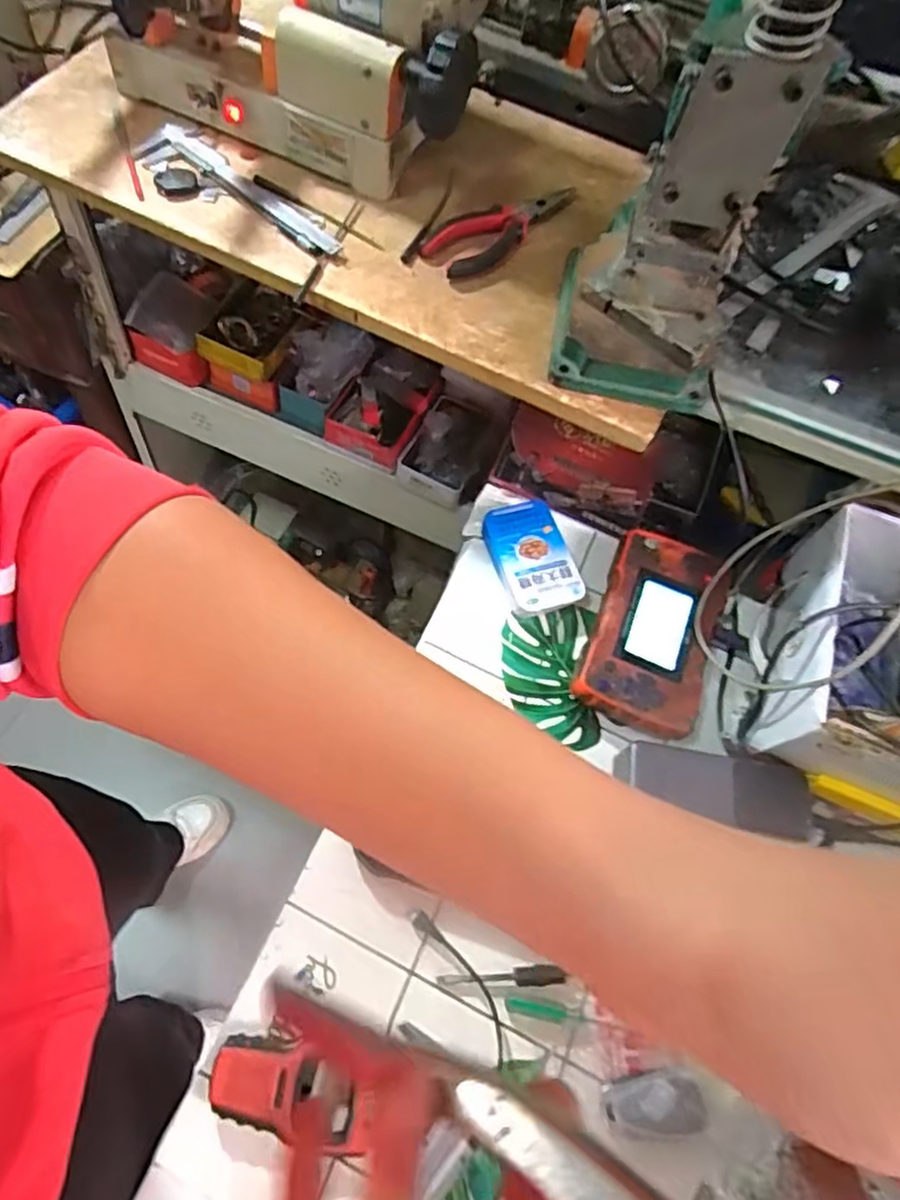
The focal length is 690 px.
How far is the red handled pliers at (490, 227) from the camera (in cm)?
60.2
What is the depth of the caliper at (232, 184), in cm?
60.6
